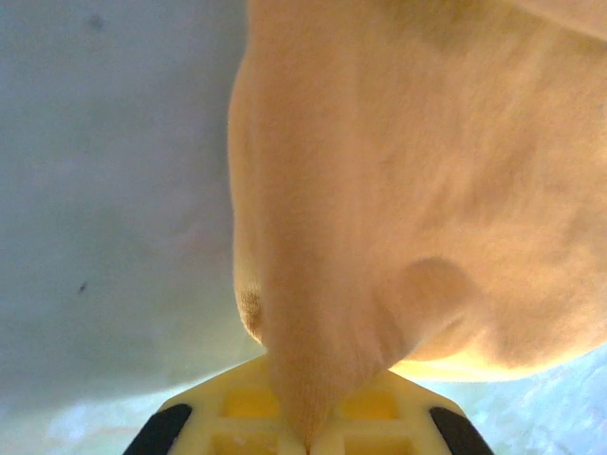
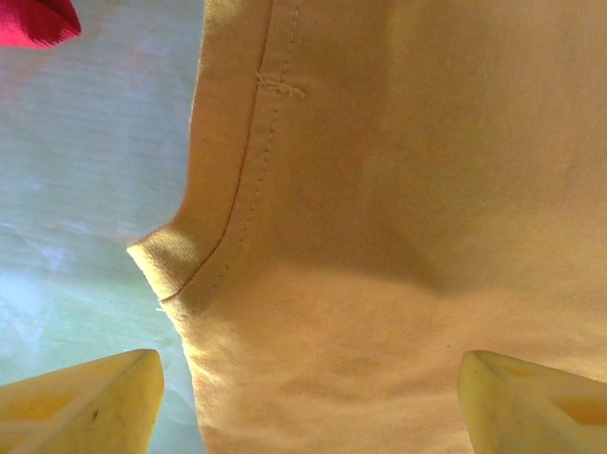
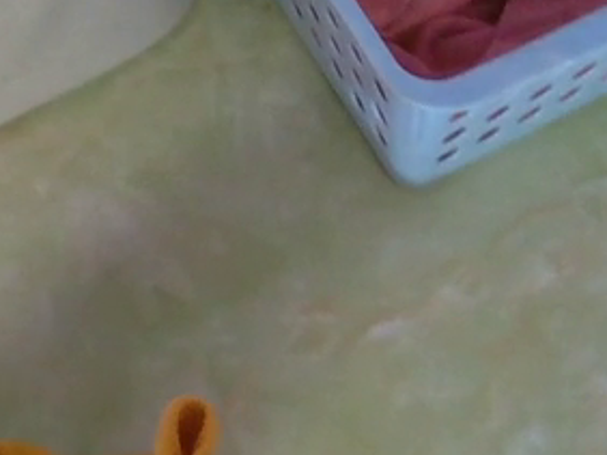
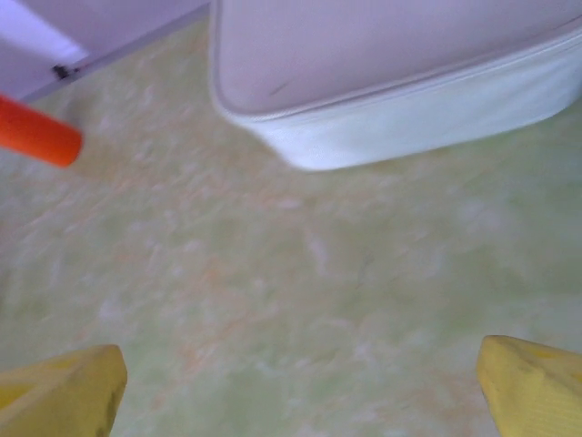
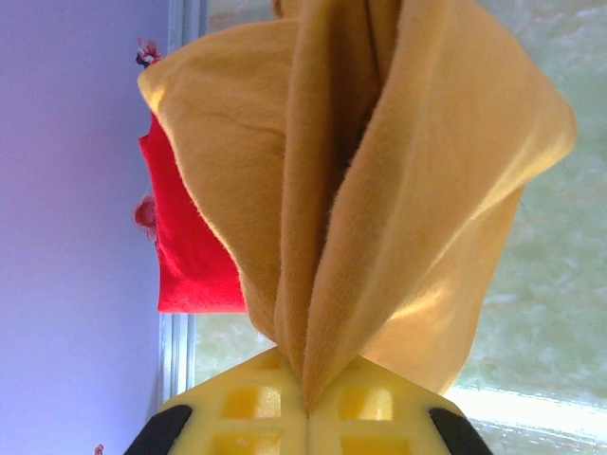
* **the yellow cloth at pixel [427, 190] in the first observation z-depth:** 92 millimetres
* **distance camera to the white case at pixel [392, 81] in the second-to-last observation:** 184 millimetres
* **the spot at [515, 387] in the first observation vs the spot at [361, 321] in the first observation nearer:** the spot at [361, 321] in the first observation
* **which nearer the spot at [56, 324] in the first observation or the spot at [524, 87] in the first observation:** the spot at [56, 324] in the first observation
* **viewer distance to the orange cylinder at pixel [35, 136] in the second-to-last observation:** 380 millimetres
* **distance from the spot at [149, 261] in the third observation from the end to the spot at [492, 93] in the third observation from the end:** 135 millimetres
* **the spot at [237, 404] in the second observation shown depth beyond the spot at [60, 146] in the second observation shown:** 28 millimetres
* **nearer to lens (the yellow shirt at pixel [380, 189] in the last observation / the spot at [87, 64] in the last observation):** the yellow shirt at pixel [380, 189] in the last observation
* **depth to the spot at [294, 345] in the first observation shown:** 75 millimetres
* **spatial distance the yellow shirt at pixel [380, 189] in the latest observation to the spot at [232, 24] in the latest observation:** 374 millimetres
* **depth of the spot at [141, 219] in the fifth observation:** 411 millimetres
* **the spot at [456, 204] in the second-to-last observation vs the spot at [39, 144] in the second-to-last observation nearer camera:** the spot at [456, 204] in the second-to-last observation
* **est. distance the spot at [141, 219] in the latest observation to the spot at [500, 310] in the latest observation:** 374 millimetres
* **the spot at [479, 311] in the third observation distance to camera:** 282 millimetres
